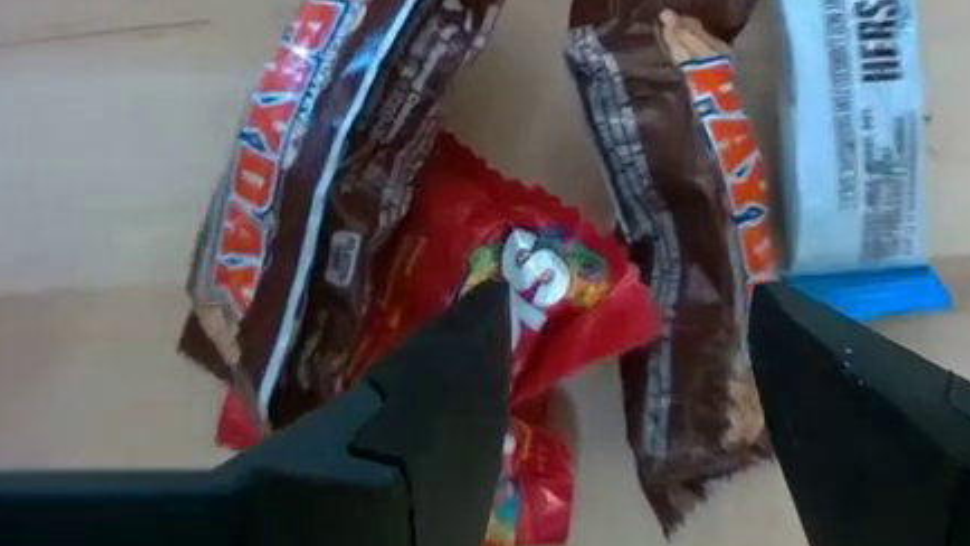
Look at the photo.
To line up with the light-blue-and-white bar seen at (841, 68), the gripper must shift right.
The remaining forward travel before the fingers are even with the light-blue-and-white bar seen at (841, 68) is 3.3 centimetres.
